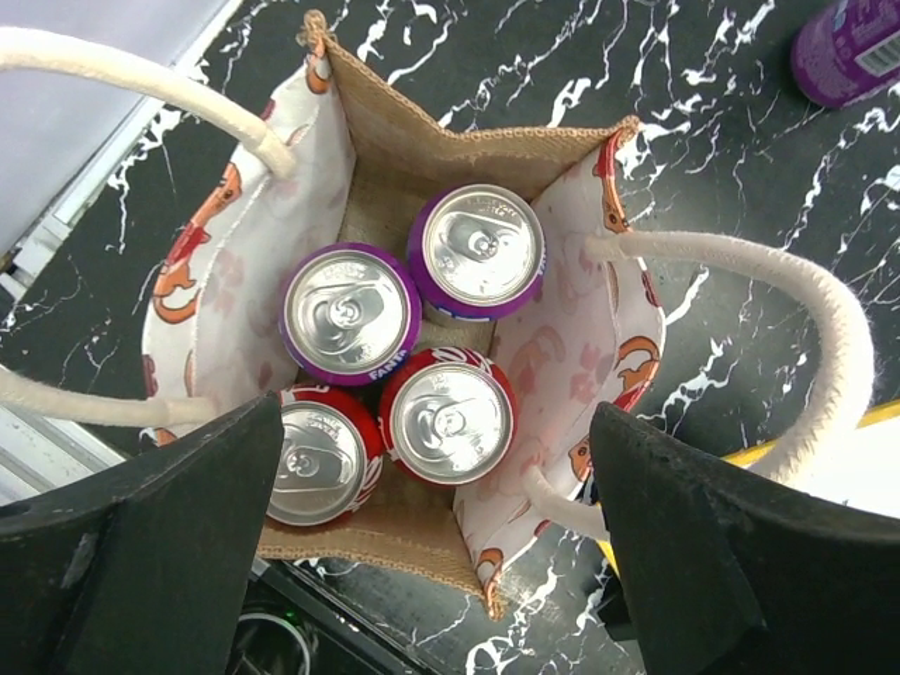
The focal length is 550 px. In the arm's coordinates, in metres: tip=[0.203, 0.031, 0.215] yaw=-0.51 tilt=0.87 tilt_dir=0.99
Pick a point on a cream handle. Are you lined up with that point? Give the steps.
Cream handle: pixel (841, 387)
Going straight down, the gripper lands at: (420, 384)
Offset right in the picture ≈ 0.080 m
Offset up in the picture ≈ 0.009 m
Picture right, in the arm's axes = (cos(yaw), sin(yaw)) = (cos(-0.51), sin(-0.51)) = (0.873, -0.488)
Picture up, in the arm's axes = (-sin(yaw), cos(yaw)) = (0.488, 0.873)
Move = offset right * picture right + offset up * picture up = 0.080 * (0.873, -0.488) + 0.009 * (0.488, 0.873) = (0.074, -0.031) m
Goal = tip + move = (0.203, 0.031) + (0.074, -0.031) = (0.277, 0.000) m
Length of the move = sqrt(0.074^2 + (-0.031)^2) = 0.080 m
Lined up (within 0.02 m)? 0.080 >= 0.02, so no
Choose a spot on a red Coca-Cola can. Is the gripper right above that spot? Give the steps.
Red Coca-Cola can: pixel (447, 401)
Going straight down, the gripper lands at: (420, 384)
Offset right in the picture ≈ 0.011 m
Offset up in the picture ≈ -0.008 m
Picture right, in the arm's axes = (cos(yaw), sin(yaw)) = (cos(-0.51), sin(-0.51)) = (0.873, -0.488)
Picture up, in the arm's axes = (-sin(yaw), cos(yaw)) = (0.488, 0.873)
Move = offset right * picture right + offset up * picture up = 0.011 * (0.873, -0.488) + (-0.008) * (0.488, 0.873) = (0.006, -0.012) m
Goal = tip + move = (0.203, 0.031) + (0.006, -0.012) = (0.209, 0.019) m
Length of the move = sqrt(0.006^2 + (-0.012)^2) = 0.013 m
Lined up (within 0.02 m)? 0.013 < 0.02, so yes
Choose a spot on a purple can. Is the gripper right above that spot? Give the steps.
Purple can: pixel (352, 315)
Going straight down, the gripper lands at: (420, 384)
Offset right in the picture ≈ -0.029 m
Offset up in the picture ≈ 0.030 m
Picture right, in the arm's axes = (cos(yaw), sin(yaw)) = (cos(-0.51), sin(-0.51)) = (0.873, -0.488)
Picture up, in the arm's axes = (-sin(yaw), cos(yaw)) = (0.488, 0.873)
Move = offset right * picture right + offset up * picture up = -0.029 * (0.873, -0.488) + 0.030 * (0.488, 0.873) = (-0.011, 0.040) m
Goal = tip + move = (0.203, 0.031) + (-0.011, 0.040) = (0.192, 0.071) m
Length of the move = sqrt((-0.011)^2 + 0.040^2) = 0.041 m
Lined up (within 0.02 m)? 0.041 >= 0.02, so no
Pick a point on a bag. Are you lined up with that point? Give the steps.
Bag: pixel (342, 161)
Going straight down, the gripper lands at: (420, 384)
Offset right in the picture ≈ -0.039 m
Offset up in the picture ≈ 0.111 m
Picture right, in the arm's axes = (cos(yaw), sin(yaw)) = (cos(-0.51), sin(-0.51)) = (0.873, -0.488)
Picture up, in the arm's axes = (-sin(yaw), cos(yaw)) = (0.488, 0.873)
Move = offset right * picture right + offset up * picture up = -0.039 * (0.873, -0.488) + 0.111 * (0.488, 0.873) = (0.020, 0.116) m
Goal = tip + move = (0.203, 0.031) + (0.020, 0.116) = (0.223, 0.147) m
Length of the move = sqrt(0.020^2 + 0.116^2) = 0.118 m
Lined up (within 0.02 m)? 0.118 >= 0.02, so no
